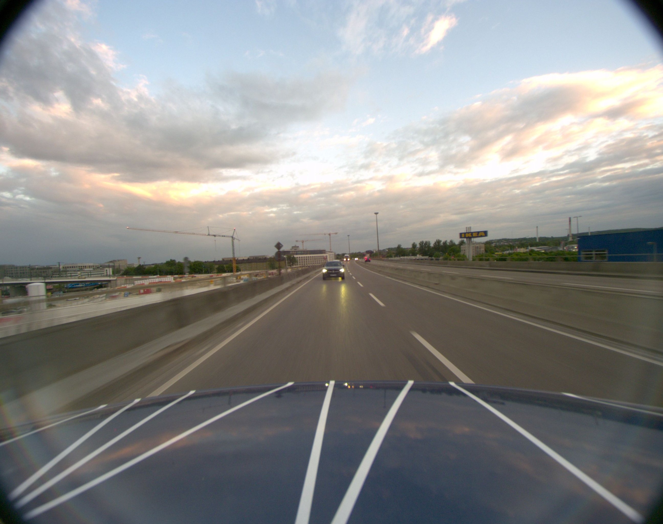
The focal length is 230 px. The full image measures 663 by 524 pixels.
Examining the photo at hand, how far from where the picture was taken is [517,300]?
7073mm

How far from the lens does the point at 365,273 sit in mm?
26969

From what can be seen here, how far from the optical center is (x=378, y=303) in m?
8.80

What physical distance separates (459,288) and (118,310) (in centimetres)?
1565

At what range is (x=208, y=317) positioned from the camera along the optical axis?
6041mm

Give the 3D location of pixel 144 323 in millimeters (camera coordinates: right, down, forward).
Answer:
(-3393, 1053, 4191)

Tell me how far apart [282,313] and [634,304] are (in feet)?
23.8

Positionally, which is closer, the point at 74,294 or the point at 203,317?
the point at 203,317

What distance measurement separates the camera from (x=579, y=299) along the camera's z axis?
209cm

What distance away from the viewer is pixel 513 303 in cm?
720

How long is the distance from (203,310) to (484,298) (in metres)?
9.08

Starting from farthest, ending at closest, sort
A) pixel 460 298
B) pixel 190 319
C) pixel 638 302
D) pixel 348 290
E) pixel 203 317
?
pixel 348 290 → pixel 460 298 → pixel 203 317 → pixel 190 319 → pixel 638 302

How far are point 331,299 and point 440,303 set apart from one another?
14.0 ft

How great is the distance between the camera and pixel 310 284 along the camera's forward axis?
16708mm

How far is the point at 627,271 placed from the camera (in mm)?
11989

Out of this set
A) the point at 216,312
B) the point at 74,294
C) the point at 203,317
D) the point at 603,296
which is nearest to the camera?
the point at 603,296

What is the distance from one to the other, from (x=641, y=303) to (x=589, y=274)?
17331 millimetres

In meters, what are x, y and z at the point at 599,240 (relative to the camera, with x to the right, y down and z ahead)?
(52.10, -4.64, 45.46)

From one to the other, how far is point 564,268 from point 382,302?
14.8 meters

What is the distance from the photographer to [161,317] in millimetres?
4596

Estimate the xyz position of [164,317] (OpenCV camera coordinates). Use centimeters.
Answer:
(-335, 106, 463)

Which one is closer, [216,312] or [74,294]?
[216,312]

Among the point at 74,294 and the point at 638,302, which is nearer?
the point at 638,302
